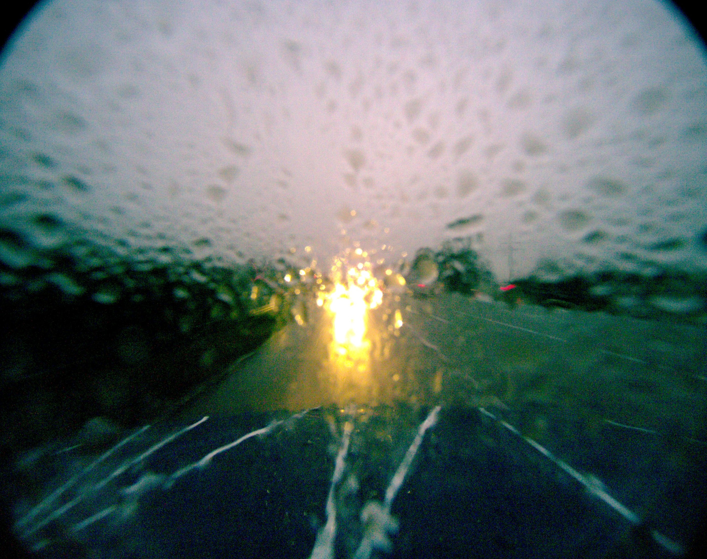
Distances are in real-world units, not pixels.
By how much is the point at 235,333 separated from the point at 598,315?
1365 cm

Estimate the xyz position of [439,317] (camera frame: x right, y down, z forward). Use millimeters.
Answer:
(3796, 1553, 11157)

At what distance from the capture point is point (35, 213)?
877cm

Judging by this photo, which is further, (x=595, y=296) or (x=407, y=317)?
(x=595, y=296)

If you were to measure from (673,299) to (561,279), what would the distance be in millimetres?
11621

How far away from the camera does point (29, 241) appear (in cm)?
1015

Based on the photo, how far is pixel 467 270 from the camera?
60.8m

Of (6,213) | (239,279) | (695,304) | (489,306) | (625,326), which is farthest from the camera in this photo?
(239,279)

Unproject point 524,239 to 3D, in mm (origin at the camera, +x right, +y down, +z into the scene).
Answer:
(1622, -408, 2381)

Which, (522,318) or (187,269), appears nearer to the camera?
(522,318)

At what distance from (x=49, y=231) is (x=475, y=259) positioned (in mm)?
60412

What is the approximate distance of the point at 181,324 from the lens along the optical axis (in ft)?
30.2

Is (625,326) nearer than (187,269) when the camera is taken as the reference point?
Yes

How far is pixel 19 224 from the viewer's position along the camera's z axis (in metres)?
8.56

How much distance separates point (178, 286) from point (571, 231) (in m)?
12.7

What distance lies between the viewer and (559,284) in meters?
30.8

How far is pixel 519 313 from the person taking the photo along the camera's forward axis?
11.4 meters

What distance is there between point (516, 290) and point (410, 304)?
14689 millimetres

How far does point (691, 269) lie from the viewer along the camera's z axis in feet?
72.5

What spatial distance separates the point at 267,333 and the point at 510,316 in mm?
9690

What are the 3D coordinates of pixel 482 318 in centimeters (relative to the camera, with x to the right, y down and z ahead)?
(537, 150, 1045)

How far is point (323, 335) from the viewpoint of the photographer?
7.81 m

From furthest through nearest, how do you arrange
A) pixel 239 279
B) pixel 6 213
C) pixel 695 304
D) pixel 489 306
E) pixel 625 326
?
pixel 239 279 → pixel 695 304 → pixel 489 306 → pixel 6 213 → pixel 625 326
